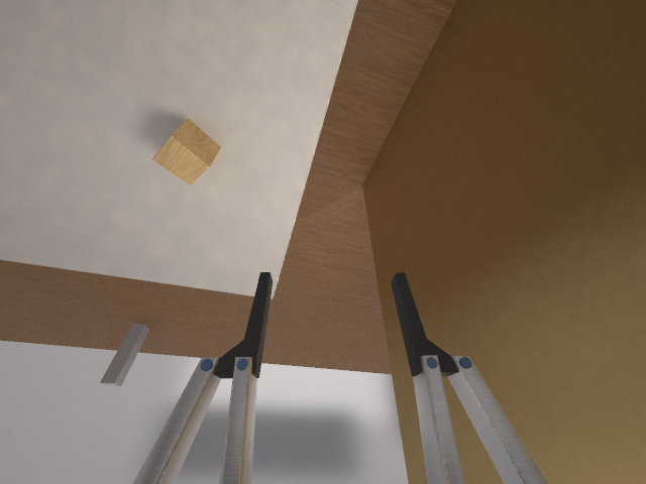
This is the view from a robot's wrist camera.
Depth-wise, of pixel [243, 209] and the cube near [187, 152], the nearer is the cube near [187, 152].
The depth of pixel [436, 312] exceeds that of pixel [537, 325] by 192 mm.
Between pixel [632, 303] and pixel [464, 76], the lens is nearest to pixel [632, 303].
Pixel [630, 124] and the cube near [187, 152] sit about 530 mm from each other.
From the lens, pixel [76, 94] is about 270 mm away.
The range from the camera to pixel [630, 124] is 278 mm.
Taking depth into account, pixel [464, 76] and pixel [243, 209] are 644 mm apart.
